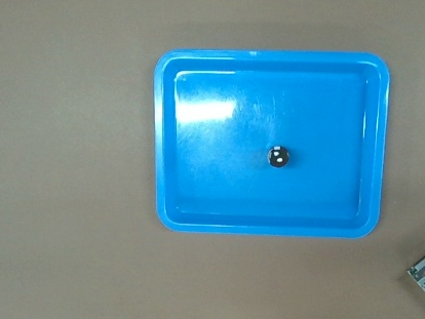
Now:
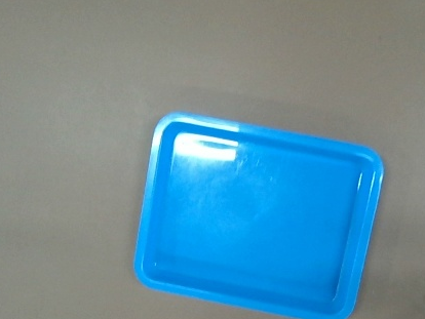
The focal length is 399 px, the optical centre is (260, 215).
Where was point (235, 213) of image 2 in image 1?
[248, 145]
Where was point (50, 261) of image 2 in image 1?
[76, 222]
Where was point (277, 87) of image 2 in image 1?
[270, 8]
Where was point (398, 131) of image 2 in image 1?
[399, 33]
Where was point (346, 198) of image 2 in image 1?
[355, 111]
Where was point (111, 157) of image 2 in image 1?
[116, 109]
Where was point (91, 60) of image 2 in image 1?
[78, 12]
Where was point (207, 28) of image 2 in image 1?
out of view
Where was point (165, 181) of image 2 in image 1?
[173, 123]
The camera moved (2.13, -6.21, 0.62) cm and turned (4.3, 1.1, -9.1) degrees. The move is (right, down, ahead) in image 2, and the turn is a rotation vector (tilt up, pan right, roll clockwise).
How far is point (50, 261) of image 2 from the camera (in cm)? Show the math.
Same point in image 1: (76, 222)
Lens distortion: small
With the camera's turn undone = (76, 222) rotated by (-4.3, -1.1, 9.1) degrees = (65, 222)
Shift in y = 222 - 261 = -39 px
Pixels from centre = 222 - 215 = 7 px
Depth = (focal length · move down - pixels from centre · move ahead) / shift = (399 · (-6.21) - 7 · 0.62) / (-39) = (-2477.79 - 4.34) / (-39) = -2482.13 / (-39) = 63.6 cm
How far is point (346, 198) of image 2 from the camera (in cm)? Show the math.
Same point in image 1: (355, 111)
Lens distortion: small
With the camera's turn undone = (355, 111) rotated by (-4.3, -1.1, 9.1) degrees = (358, 158)
Shift in y = 158 - 198 = -40 px
Pixels from centre = 158 - 215 = -57 px
Depth = (focal length · move down - pixels from centre · move ahead) / shift = (399 · (-6.21) - (-57) · 0.62) / (-40) = (-2477.79 - (-35.34)) / (-40) = -2442.45 / (-40) = 61.1 cm
